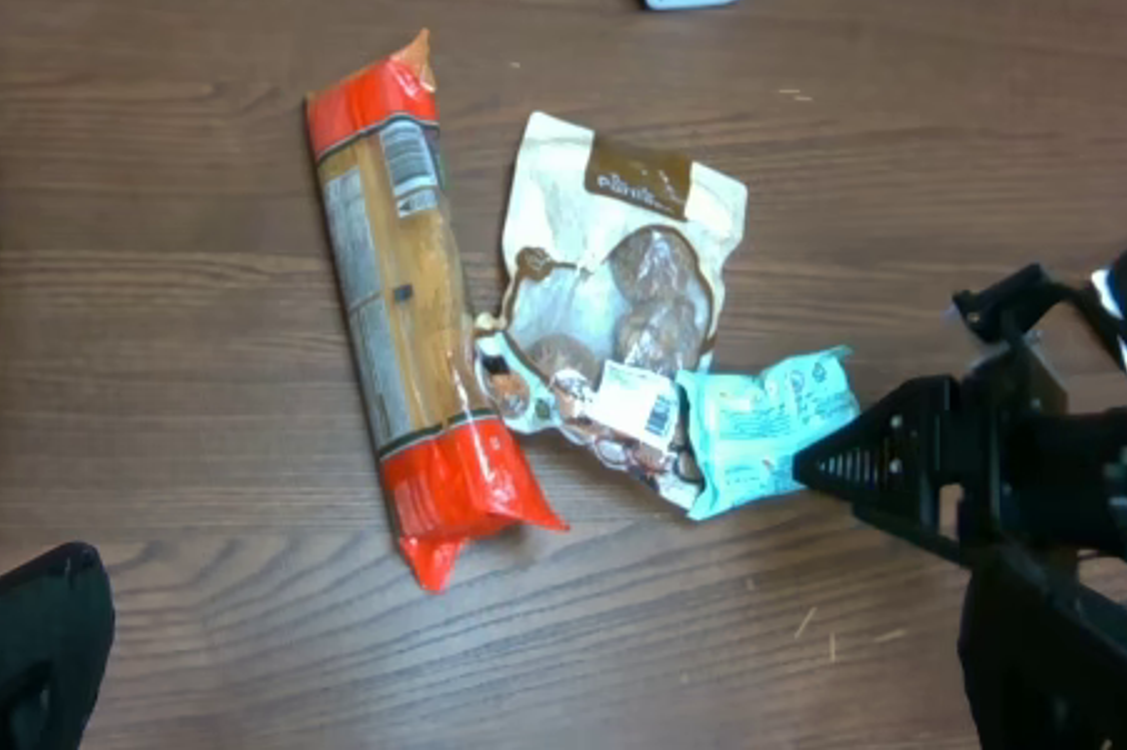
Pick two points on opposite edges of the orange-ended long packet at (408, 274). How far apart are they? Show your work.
True size ≈ 26.9 cm
Opposite edges: (353, 77), (483, 536)
Size in pixels = √((483 − 353)² + (536 − 77)²) = 477 px
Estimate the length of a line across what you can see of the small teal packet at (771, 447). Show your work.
True size ≈ 6.8 cm
Opposite edges: (759, 373), (779, 493)
Size in pixels = √((779 − 759)² + (493 − 373)²) = 122 px
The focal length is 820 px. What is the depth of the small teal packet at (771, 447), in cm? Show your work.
Distance = focal length × true size ÷ size in pixels = 820 × 6.8 ÷ 122 = 45.7 cm
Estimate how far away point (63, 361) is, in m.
0.424
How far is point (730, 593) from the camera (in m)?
0.443
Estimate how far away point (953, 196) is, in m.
0.591
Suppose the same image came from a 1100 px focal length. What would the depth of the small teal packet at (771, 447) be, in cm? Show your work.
Distance = focal length × true size ÷ size in pixels = 1100 × 6.8 ÷ 122 = 61.3 cm
